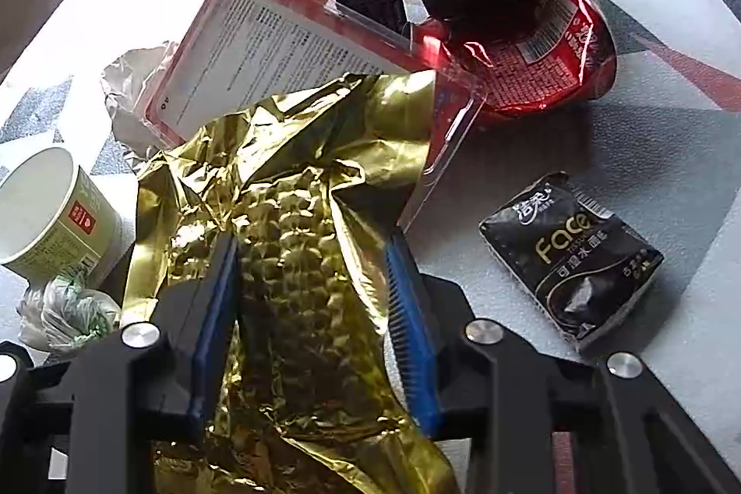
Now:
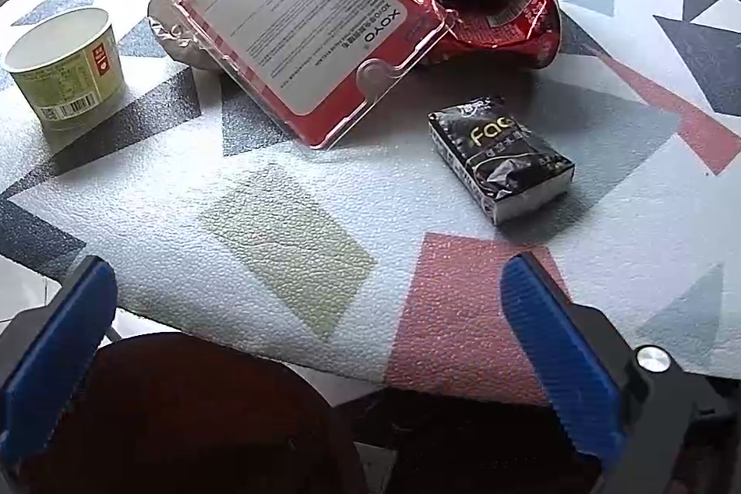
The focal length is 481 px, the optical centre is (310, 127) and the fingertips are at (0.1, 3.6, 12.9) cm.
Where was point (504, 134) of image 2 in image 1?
[577, 243]
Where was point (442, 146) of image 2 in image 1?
[502, 264]
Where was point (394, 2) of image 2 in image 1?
[402, 73]
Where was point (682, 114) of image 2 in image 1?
out of view
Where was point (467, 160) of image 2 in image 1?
[537, 287]
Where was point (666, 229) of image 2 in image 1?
out of view
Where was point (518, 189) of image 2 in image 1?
[603, 319]
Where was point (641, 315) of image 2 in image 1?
out of view
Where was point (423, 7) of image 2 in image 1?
[441, 70]
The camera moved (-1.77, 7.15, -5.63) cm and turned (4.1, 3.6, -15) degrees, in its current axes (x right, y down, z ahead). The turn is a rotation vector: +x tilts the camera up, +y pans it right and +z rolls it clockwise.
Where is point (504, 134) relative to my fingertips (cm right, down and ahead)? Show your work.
In image 1: (577, 243)
Lens distortion: too large to triangulate
Estimated depth ≈ 20.8 cm
Right of the camera ≈ 8.9 cm
Down from the camera ≈ 0.3 cm
From the fingertips = (right, down, depth) - fingertips = (8.9, 0.3, 20.8) - (0.1, 3.6, 12.9) = (8.8, -3.3, 7.9) cm
Would the fingertips close on that exact spot? no
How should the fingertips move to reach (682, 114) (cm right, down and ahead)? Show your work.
In image 1: out of view, so can't triangulate
Estimated depth ≈ 23.4 cm
Right of the camera ≈ 23.2 cm
Down from the camera ≈ -0.8 cm
From the fingertips = (right, down, depth) - fingertips = (23.2, -0.8, 23.4) - (0.1, 3.6, 12.9) = (23.1, -4.4, 10.5) cm
Would the fingertips close on that exact spot? no
